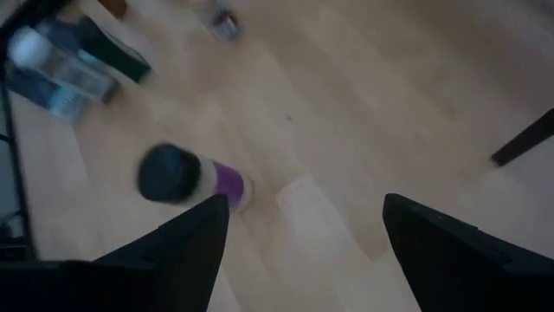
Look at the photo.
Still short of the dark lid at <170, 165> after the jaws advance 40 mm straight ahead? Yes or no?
yes
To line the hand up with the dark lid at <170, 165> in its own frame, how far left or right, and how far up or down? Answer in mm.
88 left and 20 down
